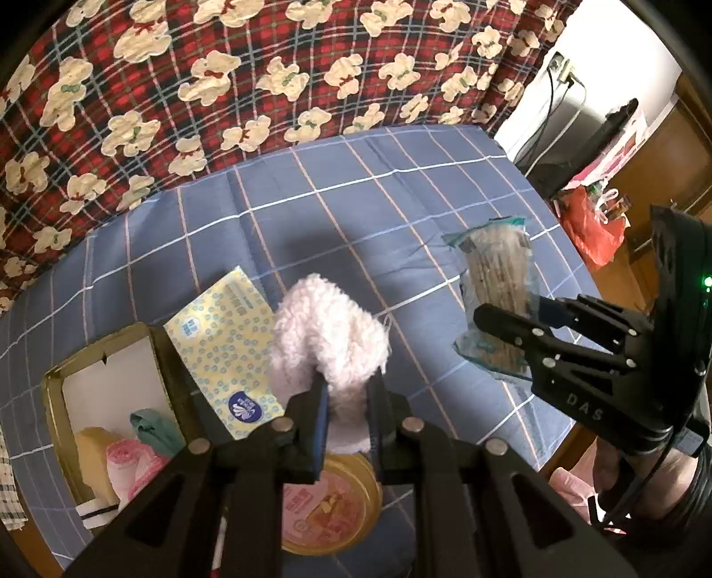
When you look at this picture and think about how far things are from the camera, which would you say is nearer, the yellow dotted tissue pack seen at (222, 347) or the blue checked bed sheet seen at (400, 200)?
yellow dotted tissue pack

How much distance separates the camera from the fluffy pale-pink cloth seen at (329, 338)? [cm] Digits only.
11.1

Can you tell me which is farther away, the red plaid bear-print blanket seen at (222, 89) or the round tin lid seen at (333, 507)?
red plaid bear-print blanket

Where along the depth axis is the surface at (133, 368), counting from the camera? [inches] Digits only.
8.4

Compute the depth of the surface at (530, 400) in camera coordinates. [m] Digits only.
0.274

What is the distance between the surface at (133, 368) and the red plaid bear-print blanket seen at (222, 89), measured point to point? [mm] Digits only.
323

